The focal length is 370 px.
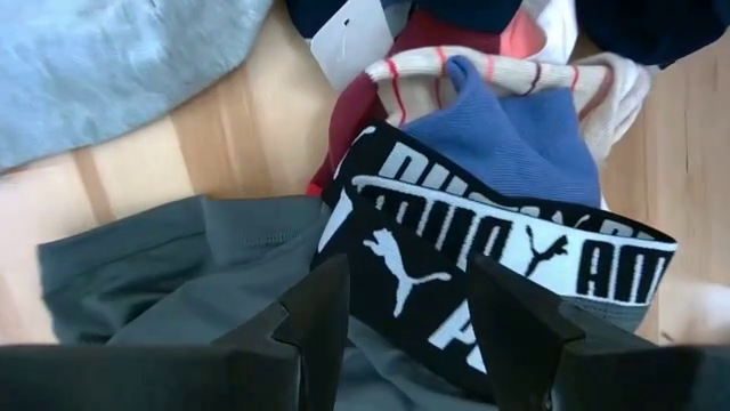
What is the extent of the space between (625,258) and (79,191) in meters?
0.238

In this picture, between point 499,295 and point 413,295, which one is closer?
point 499,295

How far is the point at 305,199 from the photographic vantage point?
0.148m

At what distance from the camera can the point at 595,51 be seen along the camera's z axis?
17.6 centimetres

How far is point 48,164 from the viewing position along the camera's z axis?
15.7 cm

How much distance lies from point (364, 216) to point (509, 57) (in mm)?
91

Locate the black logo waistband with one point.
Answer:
(491,257)

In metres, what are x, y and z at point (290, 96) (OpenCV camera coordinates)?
(-0.038, -0.052, 0.173)

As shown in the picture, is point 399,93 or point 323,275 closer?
point 323,275

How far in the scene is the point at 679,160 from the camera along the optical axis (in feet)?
0.750

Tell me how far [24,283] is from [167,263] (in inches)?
2.50

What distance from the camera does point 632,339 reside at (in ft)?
0.199

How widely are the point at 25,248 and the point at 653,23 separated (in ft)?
0.954

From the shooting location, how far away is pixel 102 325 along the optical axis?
16.2 centimetres

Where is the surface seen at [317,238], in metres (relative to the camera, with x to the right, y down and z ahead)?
(-0.020, 0.011, 0.136)

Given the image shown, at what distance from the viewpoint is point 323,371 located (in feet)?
0.250

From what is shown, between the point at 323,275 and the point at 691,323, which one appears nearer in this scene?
the point at 323,275

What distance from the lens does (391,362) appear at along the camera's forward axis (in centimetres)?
13.4
